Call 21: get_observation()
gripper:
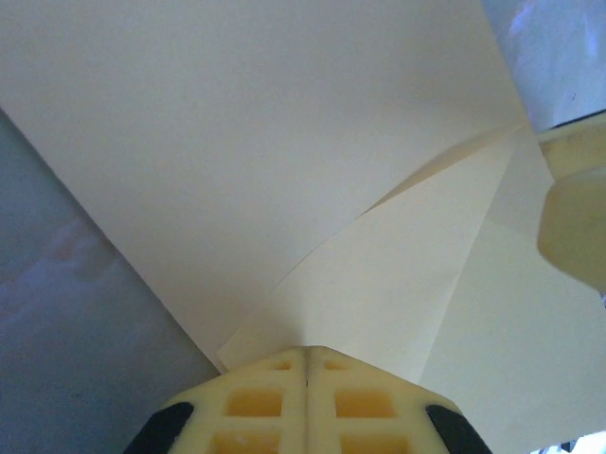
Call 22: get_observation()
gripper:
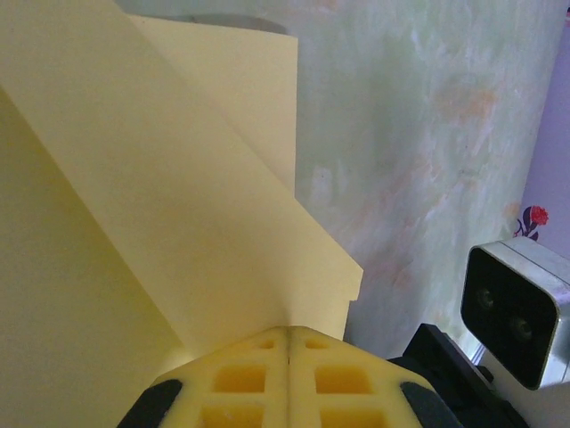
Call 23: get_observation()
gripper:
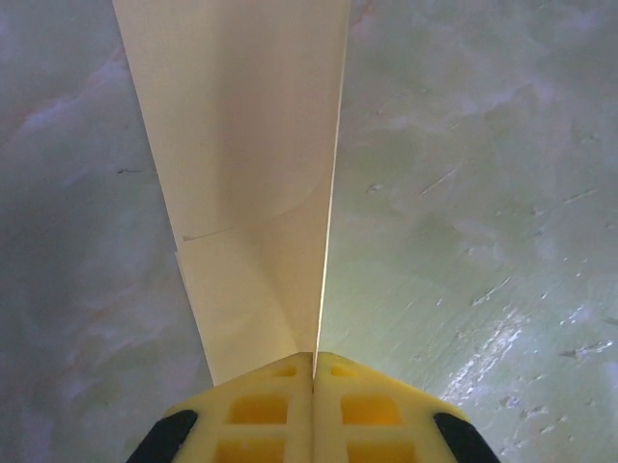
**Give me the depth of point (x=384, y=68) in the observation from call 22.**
0.145 m

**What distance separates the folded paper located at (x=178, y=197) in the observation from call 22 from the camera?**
0.082 m

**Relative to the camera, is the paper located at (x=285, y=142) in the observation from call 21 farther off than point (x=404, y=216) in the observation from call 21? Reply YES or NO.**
NO

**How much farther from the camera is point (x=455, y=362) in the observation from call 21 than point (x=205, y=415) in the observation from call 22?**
0.084 m

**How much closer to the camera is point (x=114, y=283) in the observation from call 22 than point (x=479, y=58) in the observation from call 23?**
0.057 m

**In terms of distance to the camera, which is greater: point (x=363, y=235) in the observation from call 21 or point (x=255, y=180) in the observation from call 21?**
point (x=363, y=235) in the observation from call 21

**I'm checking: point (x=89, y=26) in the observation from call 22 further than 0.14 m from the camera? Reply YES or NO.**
NO

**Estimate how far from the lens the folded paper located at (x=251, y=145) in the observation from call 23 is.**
0.120 m

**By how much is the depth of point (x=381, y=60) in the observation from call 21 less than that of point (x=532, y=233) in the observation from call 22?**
0.469 m

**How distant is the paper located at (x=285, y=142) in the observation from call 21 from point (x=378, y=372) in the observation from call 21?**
0.051 m

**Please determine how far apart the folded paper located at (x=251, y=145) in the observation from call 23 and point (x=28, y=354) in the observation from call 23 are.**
0.086 m

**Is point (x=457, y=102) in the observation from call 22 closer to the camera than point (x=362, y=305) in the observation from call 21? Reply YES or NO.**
NO

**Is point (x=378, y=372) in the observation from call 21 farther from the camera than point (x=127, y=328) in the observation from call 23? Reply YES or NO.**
NO

